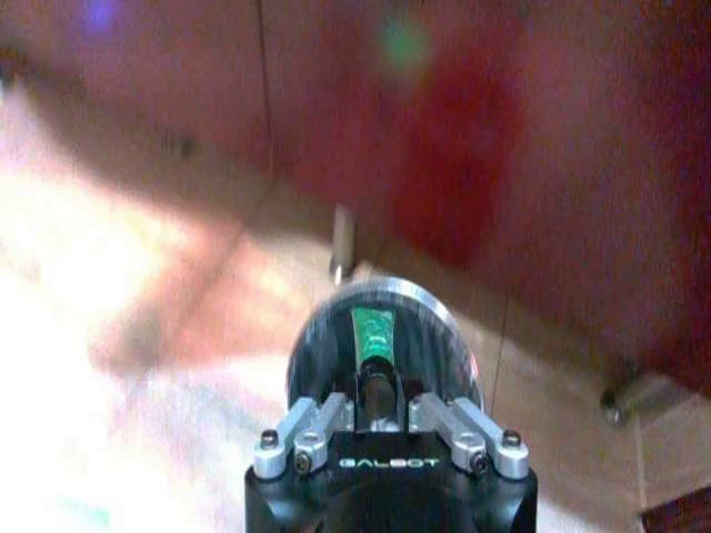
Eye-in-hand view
What's the depth to the spot at 169,138 in cm? Digits only. Answer: 96.7
What's the depth to the spot at 187,153 in cm? Digits only. Answer: 95.1
What's the depth to the spot at 524,262 in cm? Digits only. Answer: 54.9
What's the depth to the spot at 187,123 in cm? Digits only. Answer: 68.6
